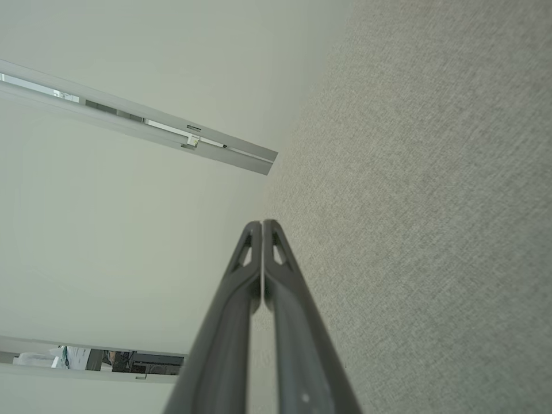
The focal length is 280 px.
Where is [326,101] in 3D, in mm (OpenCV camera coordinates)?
(57, -119, 327)

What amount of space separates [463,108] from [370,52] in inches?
5.45

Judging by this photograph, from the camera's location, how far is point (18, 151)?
25.75 inches

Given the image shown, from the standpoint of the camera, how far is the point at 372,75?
254 mm

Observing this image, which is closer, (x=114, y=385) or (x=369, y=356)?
(x=369, y=356)

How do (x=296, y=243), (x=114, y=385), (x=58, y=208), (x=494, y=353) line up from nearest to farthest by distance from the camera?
(x=494, y=353) → (x=296, y=243) → (x=58, y=208) → (x=114, y=385)

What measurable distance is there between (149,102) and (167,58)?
0.11m

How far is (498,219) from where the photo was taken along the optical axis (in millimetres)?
137

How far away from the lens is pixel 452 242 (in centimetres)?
15.4

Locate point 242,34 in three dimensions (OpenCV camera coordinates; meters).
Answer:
(-0.071, -0.375, 0.612)

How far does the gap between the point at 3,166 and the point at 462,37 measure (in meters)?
0.95

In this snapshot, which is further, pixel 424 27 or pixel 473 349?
pixel 424 27

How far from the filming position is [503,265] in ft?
0.43

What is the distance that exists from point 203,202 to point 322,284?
655mm

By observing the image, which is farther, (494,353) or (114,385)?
(114,385)

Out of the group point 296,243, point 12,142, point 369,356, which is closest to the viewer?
point 369,356

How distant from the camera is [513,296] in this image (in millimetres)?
126

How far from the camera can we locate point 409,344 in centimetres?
16.1

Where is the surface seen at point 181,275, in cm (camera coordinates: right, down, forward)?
(-33.1, 24.3, 98.7)

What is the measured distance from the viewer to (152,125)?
0.69 metres

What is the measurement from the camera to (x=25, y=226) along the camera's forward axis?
2.525 ft

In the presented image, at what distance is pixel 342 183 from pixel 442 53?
0.365 ft

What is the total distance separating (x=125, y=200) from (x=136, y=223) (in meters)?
0.09
